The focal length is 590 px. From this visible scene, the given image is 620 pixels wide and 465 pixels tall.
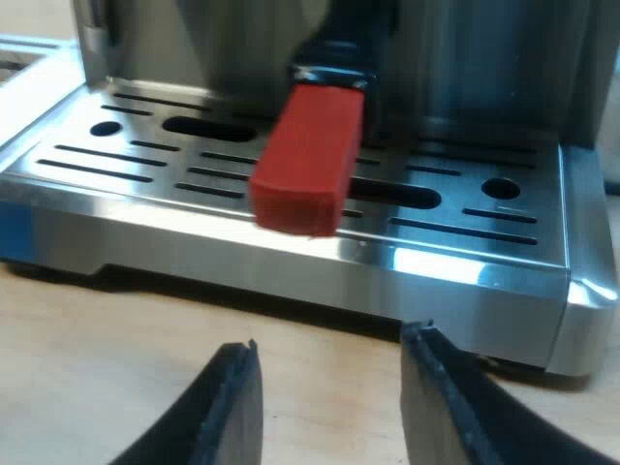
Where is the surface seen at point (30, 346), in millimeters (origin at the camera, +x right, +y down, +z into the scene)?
(-143, 51, 295)

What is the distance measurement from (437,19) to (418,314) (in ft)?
0.519

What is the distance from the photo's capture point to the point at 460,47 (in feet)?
1.052

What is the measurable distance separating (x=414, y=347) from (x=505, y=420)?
33mm

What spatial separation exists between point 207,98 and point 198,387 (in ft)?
0.975

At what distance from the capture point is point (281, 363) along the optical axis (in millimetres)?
287

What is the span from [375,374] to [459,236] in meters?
0.076

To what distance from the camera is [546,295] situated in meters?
0.248

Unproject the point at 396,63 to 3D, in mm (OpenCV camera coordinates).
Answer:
(44, -101, 335)

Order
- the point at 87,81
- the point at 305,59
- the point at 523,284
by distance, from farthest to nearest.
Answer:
the point at 87,81
the point at 523,284
the point at 305,59

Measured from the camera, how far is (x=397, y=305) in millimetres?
269

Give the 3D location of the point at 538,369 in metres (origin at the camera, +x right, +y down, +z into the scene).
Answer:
(0.097, 0.056, 0.264)

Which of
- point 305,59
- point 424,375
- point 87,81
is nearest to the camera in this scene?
point 424,375

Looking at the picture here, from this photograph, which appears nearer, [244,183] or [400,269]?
[400,269]

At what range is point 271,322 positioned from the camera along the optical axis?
30.7cm

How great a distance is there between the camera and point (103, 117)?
0.352 m

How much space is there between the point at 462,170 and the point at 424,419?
0.222 meters

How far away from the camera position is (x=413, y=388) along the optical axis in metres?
0.118

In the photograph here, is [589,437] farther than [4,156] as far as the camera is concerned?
No

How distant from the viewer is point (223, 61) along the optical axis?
36.2 cm

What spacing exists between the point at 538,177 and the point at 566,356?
3.77 inches

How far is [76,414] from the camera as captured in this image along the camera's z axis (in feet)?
0.872

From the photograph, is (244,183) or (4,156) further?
(4,156)
